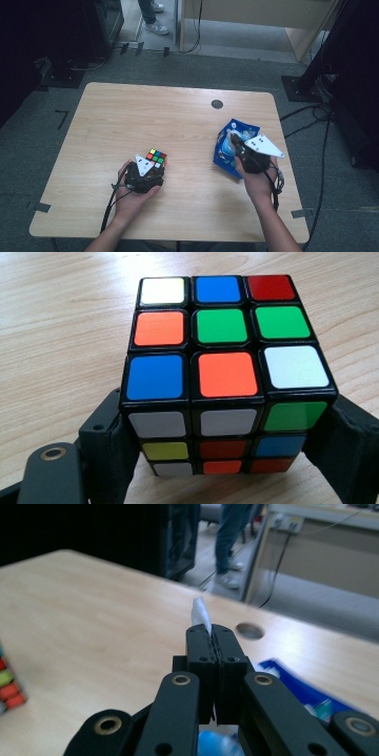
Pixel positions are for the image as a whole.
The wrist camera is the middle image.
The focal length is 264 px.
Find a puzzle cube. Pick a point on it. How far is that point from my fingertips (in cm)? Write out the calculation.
Where the fingertips would meet: pixel (218, 402), depth ≈ 11.2 cm
Puzzle cube: pixel (228, 371), depth ≈ 6.9 cm
Ahead = object depth - fingertip depth = 6.9 - 11.2 = -4.3 cm
Right of the fingertips ≈ -0.1 cm
Down from the fingertips ≈ -0.9 cm
Straight-line distance = √(ahead² + right² + down²) = √((-4.3)² + (-0.1)² + (-0.9)²) = 4.4 cm
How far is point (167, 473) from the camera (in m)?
0.107
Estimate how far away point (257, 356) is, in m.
0.072
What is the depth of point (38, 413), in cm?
13.3
